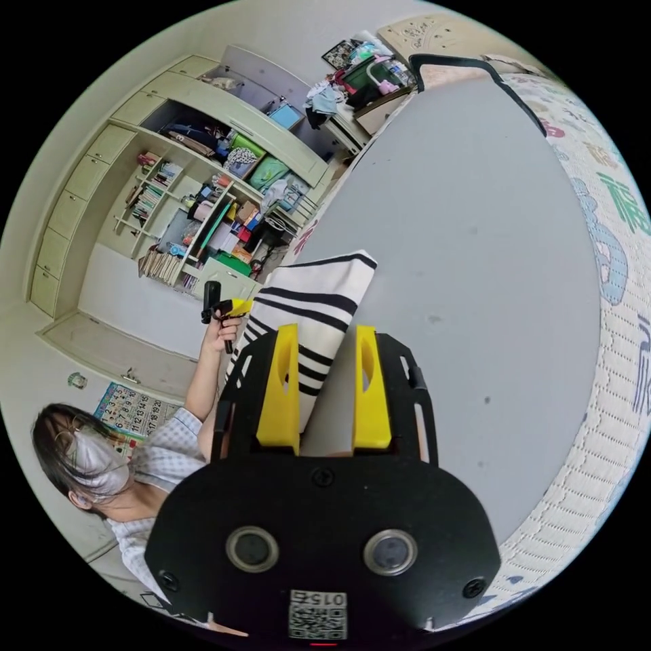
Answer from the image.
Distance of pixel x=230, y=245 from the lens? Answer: 1.85 m.
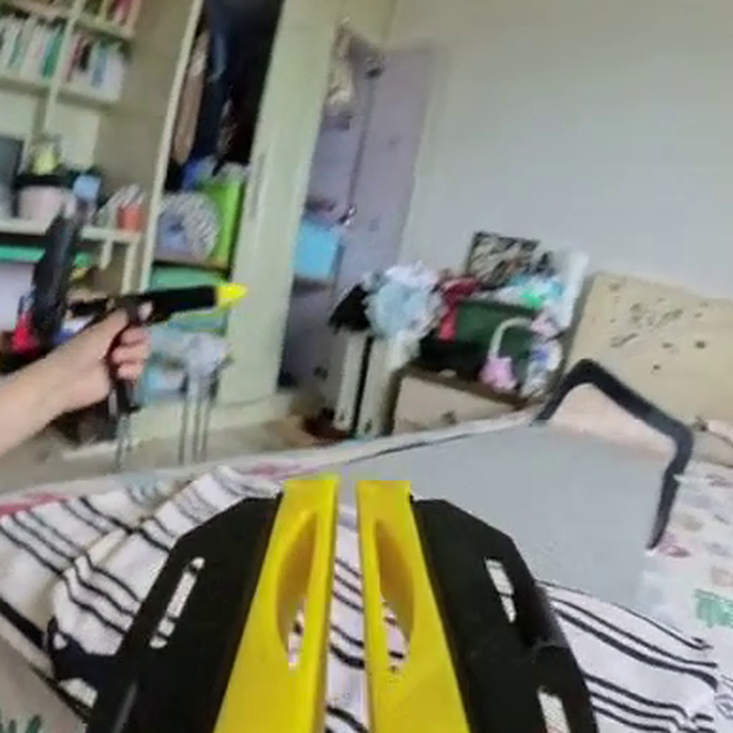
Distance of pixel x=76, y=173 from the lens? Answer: 2.21 m.
